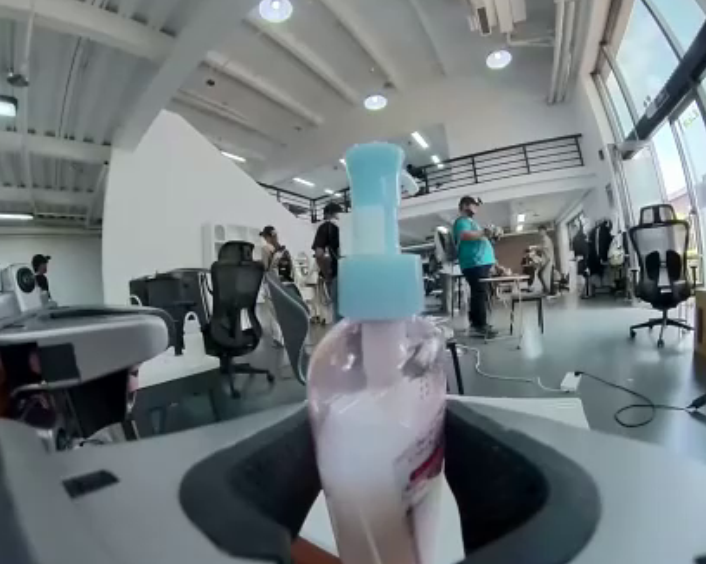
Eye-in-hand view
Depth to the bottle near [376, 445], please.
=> Estimated at 2.7 in.
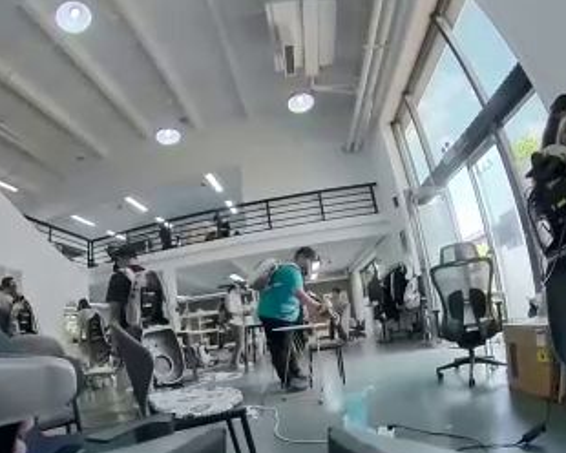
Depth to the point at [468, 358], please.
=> Estimated at 78.8 in.
